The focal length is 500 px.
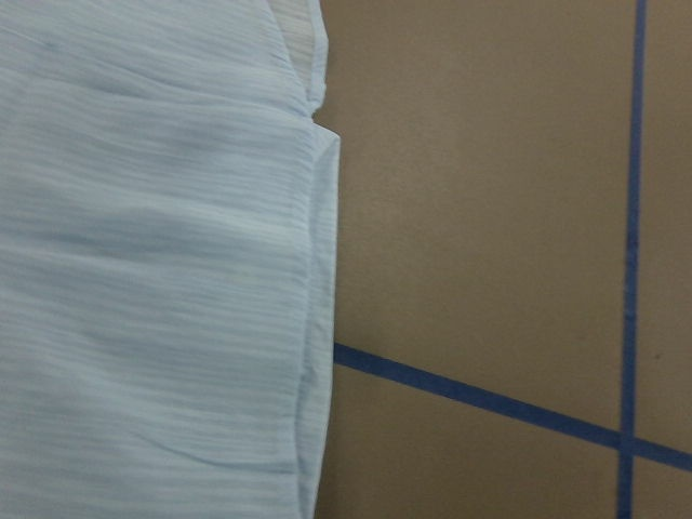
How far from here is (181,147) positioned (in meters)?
0.253

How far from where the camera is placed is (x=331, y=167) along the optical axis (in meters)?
0.277

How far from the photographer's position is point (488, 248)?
29.6 cm

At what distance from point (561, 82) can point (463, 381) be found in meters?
0.232

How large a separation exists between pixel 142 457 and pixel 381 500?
0.109 meters

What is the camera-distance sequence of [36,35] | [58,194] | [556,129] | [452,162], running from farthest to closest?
[556,129], [452,162], [36,35], [58,194]

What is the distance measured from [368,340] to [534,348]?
0.100m

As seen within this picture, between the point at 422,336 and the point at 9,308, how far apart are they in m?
0.192

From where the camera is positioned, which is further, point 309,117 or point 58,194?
point 309,117

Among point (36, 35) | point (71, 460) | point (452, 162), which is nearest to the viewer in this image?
point (71, 460)

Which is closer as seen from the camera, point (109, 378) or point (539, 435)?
point (109, 378)

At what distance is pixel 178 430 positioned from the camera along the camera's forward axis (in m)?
0.213

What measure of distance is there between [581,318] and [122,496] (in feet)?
0.846

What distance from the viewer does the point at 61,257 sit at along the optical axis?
22.1cm

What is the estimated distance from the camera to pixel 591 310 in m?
0.304

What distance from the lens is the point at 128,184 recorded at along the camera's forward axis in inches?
9.44

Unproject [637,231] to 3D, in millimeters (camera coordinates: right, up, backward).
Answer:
(194, 17, -335)

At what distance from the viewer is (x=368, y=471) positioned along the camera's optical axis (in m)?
0.236

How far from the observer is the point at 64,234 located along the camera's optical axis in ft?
0.738

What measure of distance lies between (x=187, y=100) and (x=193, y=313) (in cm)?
11.4

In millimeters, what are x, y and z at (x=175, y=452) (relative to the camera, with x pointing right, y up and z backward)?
(-72, -82, -209)

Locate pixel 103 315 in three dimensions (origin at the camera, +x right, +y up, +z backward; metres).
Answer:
(-0.107, -0.025, -0.218)

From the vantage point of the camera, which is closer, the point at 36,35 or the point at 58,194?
the point at 58,194
